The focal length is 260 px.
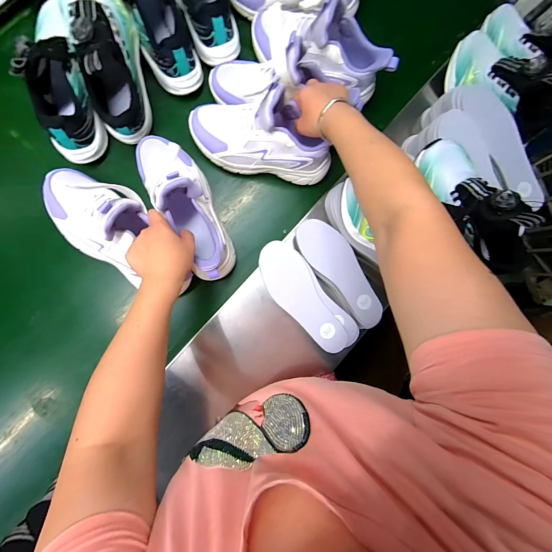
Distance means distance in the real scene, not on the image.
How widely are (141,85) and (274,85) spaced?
226 mm

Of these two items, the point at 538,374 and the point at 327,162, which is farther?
the point at 327,162

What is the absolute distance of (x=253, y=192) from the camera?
0.497 meters

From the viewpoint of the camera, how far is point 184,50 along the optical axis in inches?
15.53

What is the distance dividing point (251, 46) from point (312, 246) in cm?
38.2

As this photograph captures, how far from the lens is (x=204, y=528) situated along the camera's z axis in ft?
0.570

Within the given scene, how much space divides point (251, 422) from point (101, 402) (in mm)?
145

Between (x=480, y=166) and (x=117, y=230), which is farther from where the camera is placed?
(x=480, y=166)

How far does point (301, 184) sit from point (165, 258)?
0.942 ft

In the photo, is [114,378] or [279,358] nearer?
[114,378]

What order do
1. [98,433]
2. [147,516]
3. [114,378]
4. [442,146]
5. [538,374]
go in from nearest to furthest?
[538,374], [147,516], [98,433], [114,378], [442,146]

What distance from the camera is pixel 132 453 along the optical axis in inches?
9.45

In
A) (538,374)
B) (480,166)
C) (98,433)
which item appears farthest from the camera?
(480,166)

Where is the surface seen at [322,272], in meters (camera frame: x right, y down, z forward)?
(0.083, -0.006, 0.467)

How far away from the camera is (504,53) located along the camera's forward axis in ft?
1.563

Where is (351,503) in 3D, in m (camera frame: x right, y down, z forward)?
(0.045, 0.137, 0.158)

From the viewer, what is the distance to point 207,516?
0.180 m

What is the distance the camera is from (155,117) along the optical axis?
46.5cm

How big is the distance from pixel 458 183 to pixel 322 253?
217mm

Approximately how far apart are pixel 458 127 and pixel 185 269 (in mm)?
490

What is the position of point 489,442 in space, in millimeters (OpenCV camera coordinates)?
(113, 88, 139)

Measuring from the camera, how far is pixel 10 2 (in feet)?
1.356

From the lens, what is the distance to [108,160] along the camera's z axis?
45.5 cm
